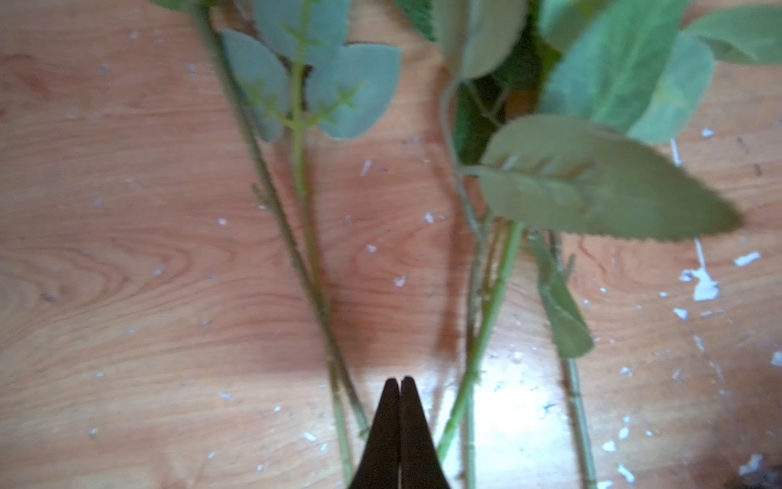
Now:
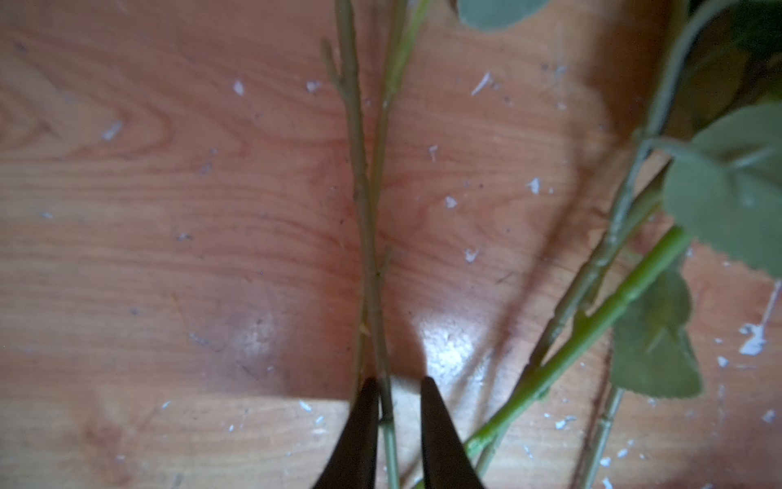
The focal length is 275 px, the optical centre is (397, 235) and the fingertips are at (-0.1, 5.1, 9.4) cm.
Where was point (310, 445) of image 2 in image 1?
[323, 473]
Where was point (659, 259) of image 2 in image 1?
[511, 244]
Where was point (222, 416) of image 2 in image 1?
[251, 458]
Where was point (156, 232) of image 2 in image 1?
[190, 324]
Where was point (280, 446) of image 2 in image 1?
[299, 478]
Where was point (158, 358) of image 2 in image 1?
[202, 417]
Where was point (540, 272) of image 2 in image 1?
[458, 278]
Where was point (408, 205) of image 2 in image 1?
[342, 259]
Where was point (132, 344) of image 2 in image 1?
[184, 409]
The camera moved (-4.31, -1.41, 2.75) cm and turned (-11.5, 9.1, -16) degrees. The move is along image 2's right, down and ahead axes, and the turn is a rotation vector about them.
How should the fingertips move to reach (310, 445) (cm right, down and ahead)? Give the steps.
Match in image 1: (323, 473)
Lens distortion: small
With the camera's turn undone = (323, 473) rotated by (11.5, -9.1, 16) degrees = (234, 371)
Shift in x = 234 - 310 = -76 px
Pixels from centre = 234 - 397 = -163 px
Depth = (focal length · move right - pixels from centre · move ahead) / shift = (275 · (-4.31) - (-163) · 2.75) / (-76) = (-1185.25 - (-448.25)) / (-76) = -737 / (-76) = 9.7 cm
Right of the camera ≈ -3.1 cm
Down from the camera ≈ 7.0 cm
From the fingertips = (right, down, depth) - fingertips = (-3.1, 7.0, 9.7) - (-0.1, 5.1, 9.4) = (-3.0, 1.9, 0.3) cm
Between the fingers? no
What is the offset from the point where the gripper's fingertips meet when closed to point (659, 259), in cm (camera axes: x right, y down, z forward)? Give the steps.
Match in image 1: (511, 244)
Lens distortion: small
With the camera's turn undone = (511, 244) rotated by (11.5, -9.1, 16) degrees = (464, 214)
Shift in x = 464 - 659 = -195 px
Pixels from centre = 464 - 397 = 67 px
Depth = (focal length · move right - pixels from centre · move ahead) / shift = (275 · (-4.31) - 67 · 2.75) / (-195) = (-1185.25 - 184.25) / (-195) = -1369.5 / (-195) = 7.0 cm
Right of the camera = (x - centre x) · depth / focal length = (659 - 397) · 7.0 / 275 = 6.7 cm
Down from the camera = (y - centre y) · depth / focal length = (259 - 235) · 7.0 / 275 = 0.6 cm
From the fingertips = (right, down, depth) - fingertips = (6.7, 0.6, 7.0) - (-0.1, 5.1, 9.4) = (6.8, -4.5, -2.4) cm
Between the fingers? no
